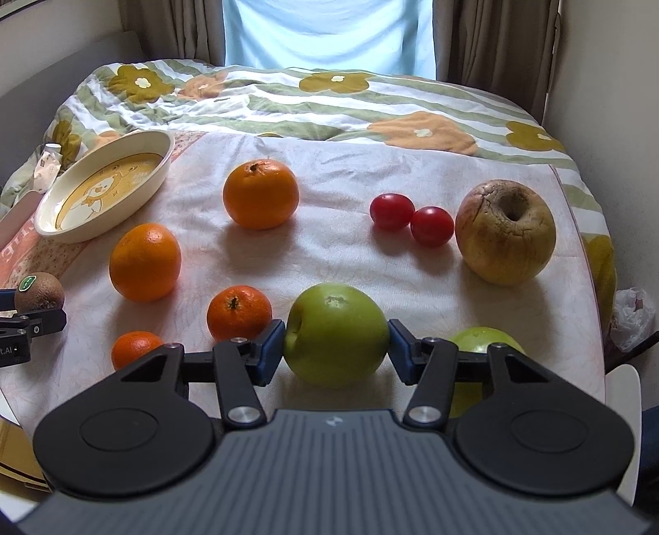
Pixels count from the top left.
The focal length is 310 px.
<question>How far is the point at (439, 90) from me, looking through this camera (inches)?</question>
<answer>The camera sees the point at (439, 90) at a depth of 37.1 in.</answer>
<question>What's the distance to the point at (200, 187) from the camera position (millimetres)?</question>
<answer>The point at (200, 187) is at a depth of 278 mm.</answer>
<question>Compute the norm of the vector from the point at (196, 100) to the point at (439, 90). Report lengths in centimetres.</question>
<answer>In the real scene, the point at (196, 100) and the point at (439, 90) are separated by 91.9 cm, point to point.</answer>
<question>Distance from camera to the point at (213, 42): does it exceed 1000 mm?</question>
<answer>Yep</answer>
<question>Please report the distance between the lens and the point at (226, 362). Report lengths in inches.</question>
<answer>The point at (226, 362) lies at roughly 3.3 in from the camera.</answer>
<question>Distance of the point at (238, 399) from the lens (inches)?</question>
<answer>The estimated depth of the point at (238, 399) from the camera is 2.5 in.</answer>
